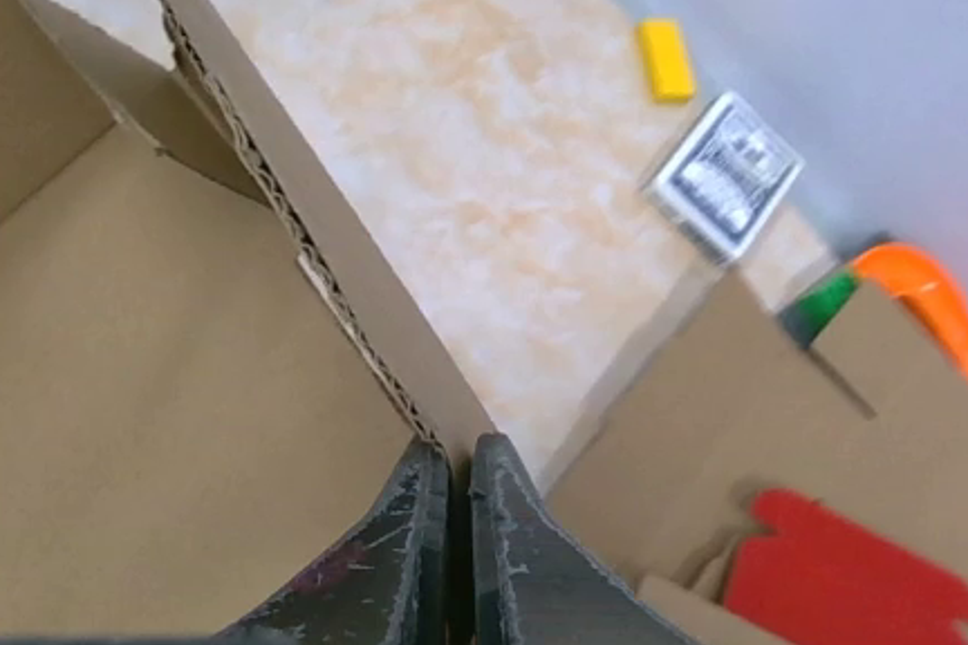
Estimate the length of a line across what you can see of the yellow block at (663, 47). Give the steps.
Real size ≈ 5.3 cm
Edges: (657, 18), (676, 101)
Apparent size = √((676 - 657)² + (101 - 18)²) = 85 px
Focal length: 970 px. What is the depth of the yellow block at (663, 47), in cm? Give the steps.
Distance from the camera = focal length × real size / apparent size = 970 × 5.3 / 85 = 60.5 cm
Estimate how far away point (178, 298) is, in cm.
25.6
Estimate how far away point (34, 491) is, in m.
0.257
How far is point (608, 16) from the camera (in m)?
0.582
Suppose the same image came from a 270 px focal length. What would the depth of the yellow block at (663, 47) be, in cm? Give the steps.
Distance from the camera = focal length × real size / apparent size = 270 × 5.3 / 85 = 16.8 cm
